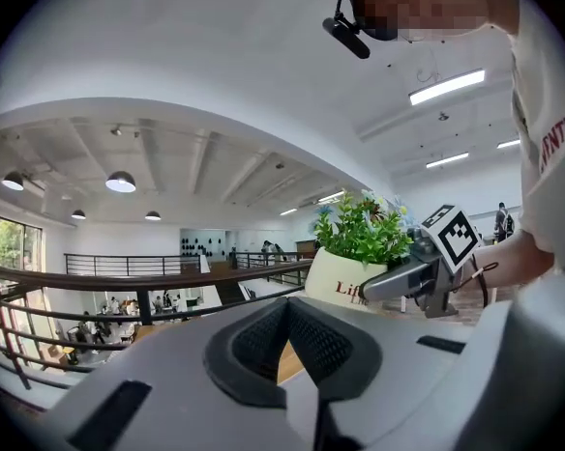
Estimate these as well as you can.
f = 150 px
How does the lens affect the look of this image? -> The wide-angle lens bends straight lines into curves and leaves the corners dark.
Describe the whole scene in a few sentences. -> A wide-angle view from a gripper looks across the upper level of a bright, white-walled building, with a railing overlooking a lower floor where people and furniture can be seen. A cream pot with green leaves and small blue flowers sits ahead, next to another gripper-like device carrying a black-and-white square marker. A person in a light top stands close by at the right, with their face blurred out.
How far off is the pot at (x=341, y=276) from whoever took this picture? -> 0.18 m
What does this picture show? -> It shows a potted plant near a railing in a large white indoor space, seen from a gripper with a person and another gripper-like device on the right.
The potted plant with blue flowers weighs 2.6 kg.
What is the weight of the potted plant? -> 2.6 kg
